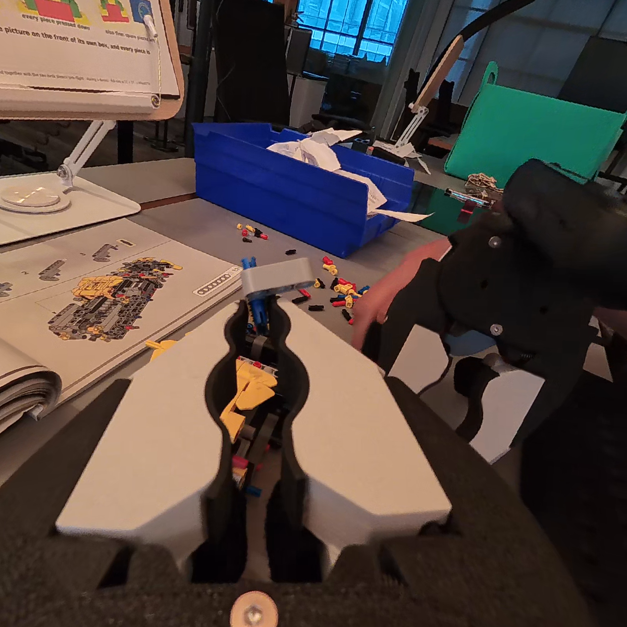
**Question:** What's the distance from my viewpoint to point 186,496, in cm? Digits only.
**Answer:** 6.4

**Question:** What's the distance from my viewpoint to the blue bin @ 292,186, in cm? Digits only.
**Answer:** 54.2

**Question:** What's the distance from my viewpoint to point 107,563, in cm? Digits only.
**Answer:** 5.3

